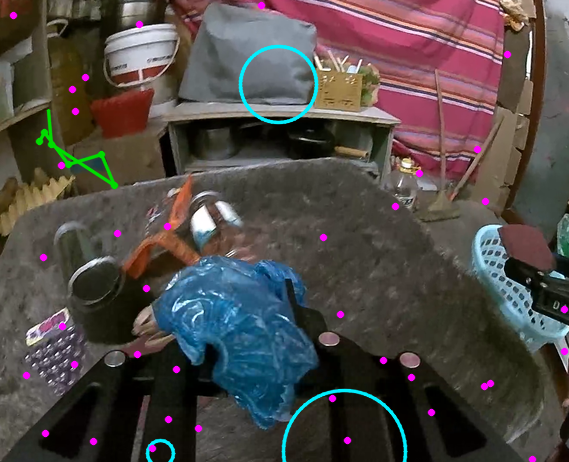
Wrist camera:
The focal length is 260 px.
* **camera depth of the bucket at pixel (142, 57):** 0.69 metres
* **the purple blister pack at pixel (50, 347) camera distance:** 0.17 metres
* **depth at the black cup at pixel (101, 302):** 0.17 metres
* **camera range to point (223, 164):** 0.89 metres
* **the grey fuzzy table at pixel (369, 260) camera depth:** 0.32 metres
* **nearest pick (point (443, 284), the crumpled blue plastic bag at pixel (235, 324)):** the crumpled blue plastic bag at pixel (235, 324)
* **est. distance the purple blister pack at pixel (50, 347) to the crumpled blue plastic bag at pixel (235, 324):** 0.26 metres
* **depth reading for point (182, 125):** 0.80 metres
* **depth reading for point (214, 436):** 0.15 metres
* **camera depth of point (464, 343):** 0.21 metres
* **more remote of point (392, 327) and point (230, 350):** point (392, 327)
